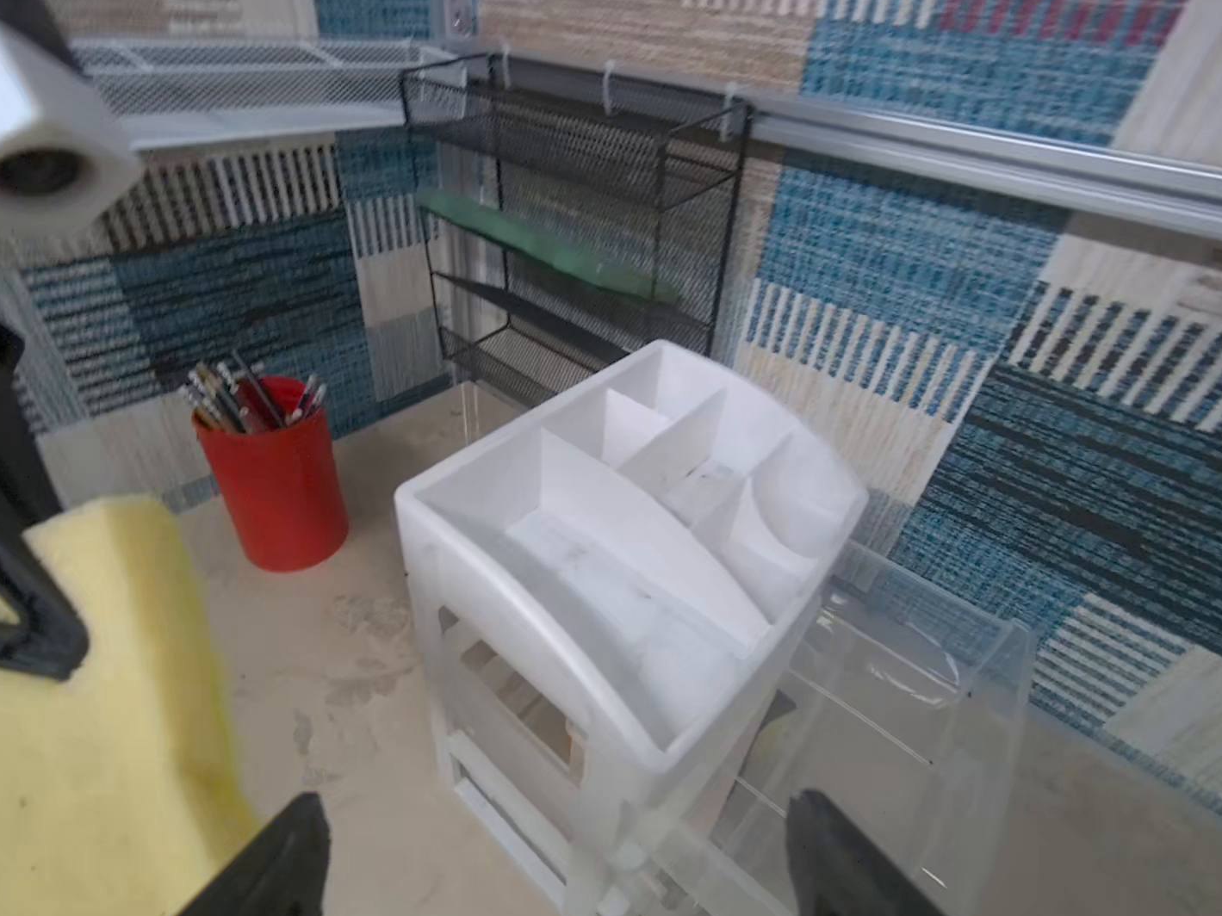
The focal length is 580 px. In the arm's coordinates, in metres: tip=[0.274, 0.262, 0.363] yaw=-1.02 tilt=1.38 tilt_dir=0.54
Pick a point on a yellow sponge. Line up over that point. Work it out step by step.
Yellow sponge: pixel (77, 789)
Where the gripper would land: below the picture
Gap right in the picture ≈ -0.116 m
Gap up in the picture ≈ 0.027 m
Picture right, in the arm's axes = (cos(yaw), sin(yaw)) = (cos(-1.02), sin(-1.02)) = (0.523, -0.852)
Picture up, in the arm's axes = (-sin(yaw), cos(yaw)) = (0.852, 0.523)
Move = gap right × picture right + gap up × picture up = -0.116 × (0.523, -0.852) + 0.027 × (0.852, 0.523) = (-0.038, 0.113) m
New position = tip + move = (0.274, 0.262) + (-0.038, 0.113) = (0.236, 0.375) m
Distance to move = √((-0.038)² + 0.113²) = 0.119 m
Lined up already (within 0.02 m)? 0.119 ≥ 0.02, so no
